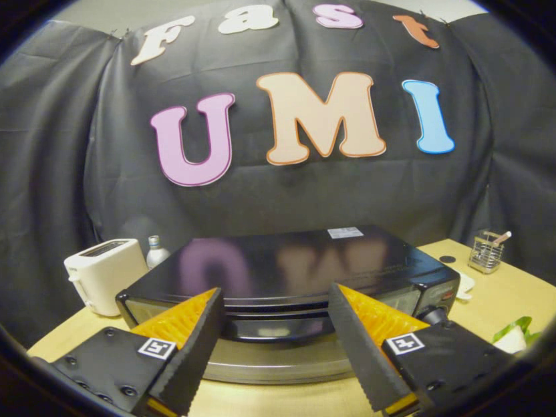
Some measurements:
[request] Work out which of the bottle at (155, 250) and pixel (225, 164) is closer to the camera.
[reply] the bottle at (155, 250)
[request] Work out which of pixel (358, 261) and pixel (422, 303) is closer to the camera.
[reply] pixel (422, 303)
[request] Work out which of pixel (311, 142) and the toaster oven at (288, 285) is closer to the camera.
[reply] the toaster oven at (288, 285)
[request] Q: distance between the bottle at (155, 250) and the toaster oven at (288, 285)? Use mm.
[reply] approximately 393 millimetres
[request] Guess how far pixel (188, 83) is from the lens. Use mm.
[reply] approximately 571 millimetres
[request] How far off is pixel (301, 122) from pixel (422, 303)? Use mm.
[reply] approximately 569 millimetres
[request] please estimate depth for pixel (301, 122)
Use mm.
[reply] approximately 568 millimetres
